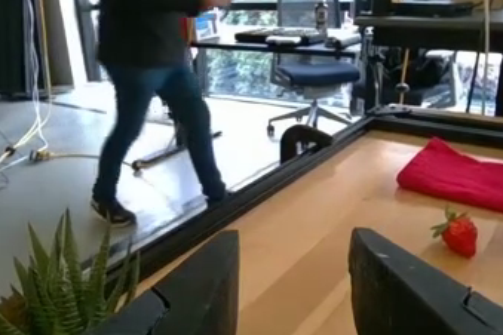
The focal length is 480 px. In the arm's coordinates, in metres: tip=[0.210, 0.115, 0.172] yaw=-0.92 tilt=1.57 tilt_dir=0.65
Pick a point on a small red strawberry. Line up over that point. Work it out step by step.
Small red strawberry: at (454, 231)
Where the gripper would land: below the image
Gap right in the image ≈ 0.178 m
Gap up in the image ≈ 0.315 m
Image right, in the arm's axes = (cos(yaw), sin(yaw)) = (cos(-0.92), sin(-0.92)) = (0.606, -0.796)
Image up, in the arm's axes = (-sin(yaw), cos(yaw)) = (0.796, 0.606)
Move = gap right · image right + gap up · image up = 0.178 · (0.606, -0.796) + 0.315 · (0.796, 0.606) = (0.359, 0.049) m
Target = tip + move = (0.210, 0.115) + (0.359, 0.049) = (0.569, 0.164) m
Length of the move = √(0.359² + 0.049²) = 0.362 m
Lined up before moving (within 0.02 m)? 0.362 ≥ 0.02, so no
